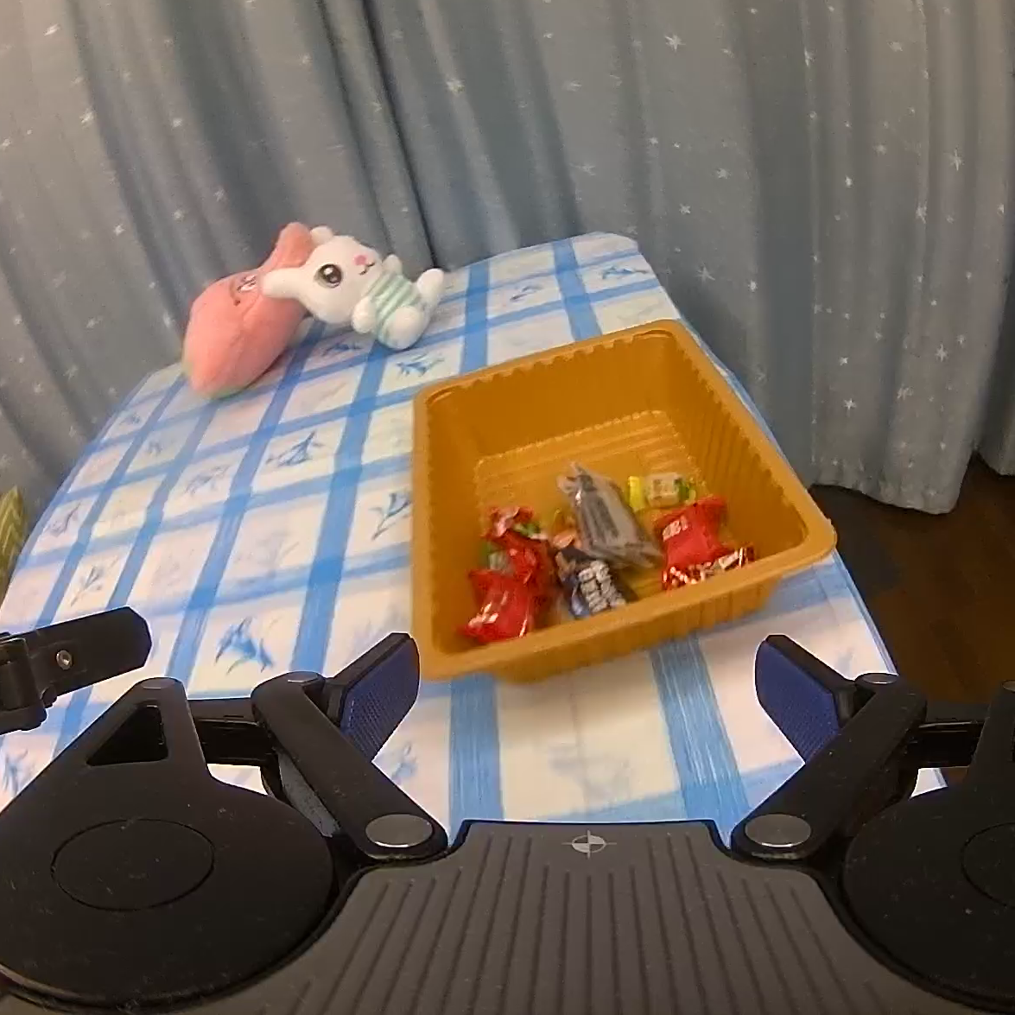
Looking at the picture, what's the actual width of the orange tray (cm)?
21.1 centimeters
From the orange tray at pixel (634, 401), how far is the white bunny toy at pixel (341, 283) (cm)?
34.8 centimeters
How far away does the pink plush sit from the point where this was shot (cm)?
64.5 centimeters
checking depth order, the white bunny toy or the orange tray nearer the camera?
the orange tray
